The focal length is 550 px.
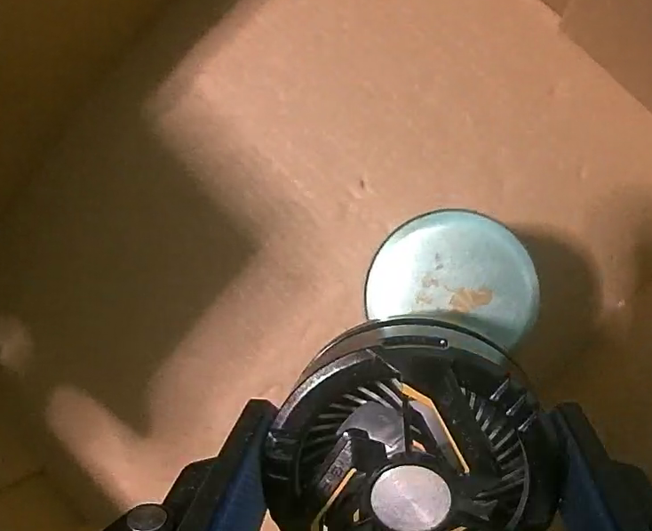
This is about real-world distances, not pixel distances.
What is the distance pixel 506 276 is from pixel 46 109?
19.3 cm

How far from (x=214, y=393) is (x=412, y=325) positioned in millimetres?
124

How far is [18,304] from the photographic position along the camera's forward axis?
0.229m

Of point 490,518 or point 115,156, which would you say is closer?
point 490,518

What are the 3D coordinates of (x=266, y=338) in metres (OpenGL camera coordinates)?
(-0.023, -0.027, -0.204)

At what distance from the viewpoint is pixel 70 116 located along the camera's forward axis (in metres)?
0.219

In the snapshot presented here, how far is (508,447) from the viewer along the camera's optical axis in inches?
3.70

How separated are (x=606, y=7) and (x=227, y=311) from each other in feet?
0.565

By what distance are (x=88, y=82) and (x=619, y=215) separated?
221 mm

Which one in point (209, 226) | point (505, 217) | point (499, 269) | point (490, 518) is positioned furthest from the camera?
point (209, 226)

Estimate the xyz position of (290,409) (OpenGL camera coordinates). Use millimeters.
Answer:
(-7, -27, -102)

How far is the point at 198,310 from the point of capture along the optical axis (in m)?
0.210

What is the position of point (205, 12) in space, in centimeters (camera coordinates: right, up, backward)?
(-5.3, 10.4, -20.9)

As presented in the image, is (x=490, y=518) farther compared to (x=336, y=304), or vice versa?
(x=336, y=304)

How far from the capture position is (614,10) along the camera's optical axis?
0.142 meters

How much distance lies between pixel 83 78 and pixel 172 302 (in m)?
0.103

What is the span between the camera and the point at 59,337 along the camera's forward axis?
0.734 feet

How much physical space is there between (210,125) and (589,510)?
185 mm

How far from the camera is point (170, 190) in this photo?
21.2 cm

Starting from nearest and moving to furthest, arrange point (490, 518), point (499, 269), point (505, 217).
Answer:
point (490, 518) < point (499, 269) < point (505, 217)

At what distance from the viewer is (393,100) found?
0.637ft

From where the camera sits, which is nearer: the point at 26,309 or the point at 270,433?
the point at 270,433

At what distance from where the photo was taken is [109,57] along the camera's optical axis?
211mm
